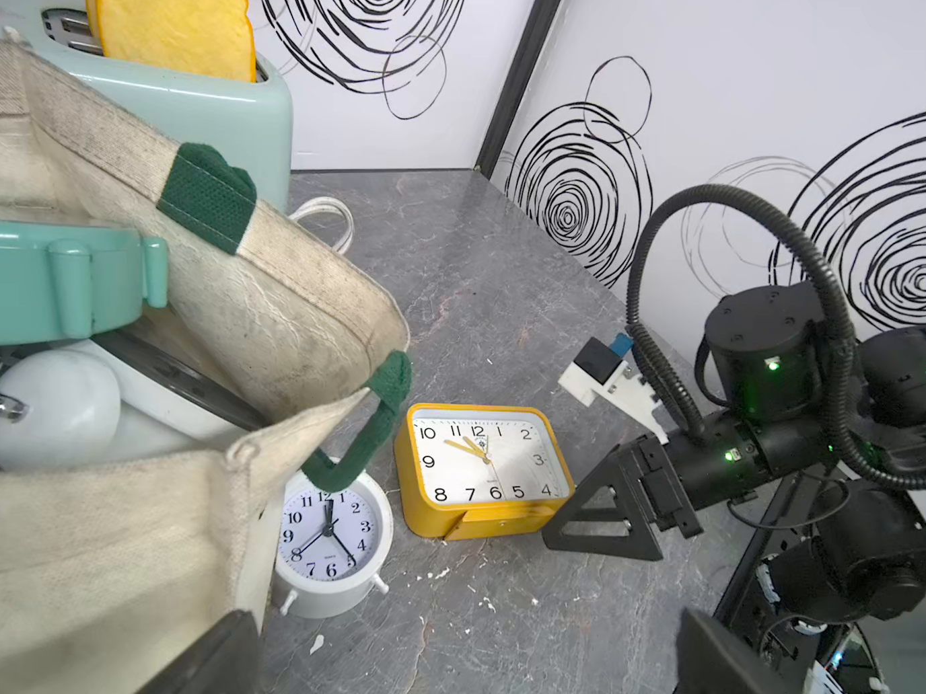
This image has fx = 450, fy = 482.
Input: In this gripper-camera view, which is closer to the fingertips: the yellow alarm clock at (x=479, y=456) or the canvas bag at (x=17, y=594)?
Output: The canvas bag
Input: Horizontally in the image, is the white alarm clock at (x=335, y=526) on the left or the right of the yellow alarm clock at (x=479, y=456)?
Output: Left
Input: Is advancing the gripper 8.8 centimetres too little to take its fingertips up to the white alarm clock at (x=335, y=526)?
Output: Yep
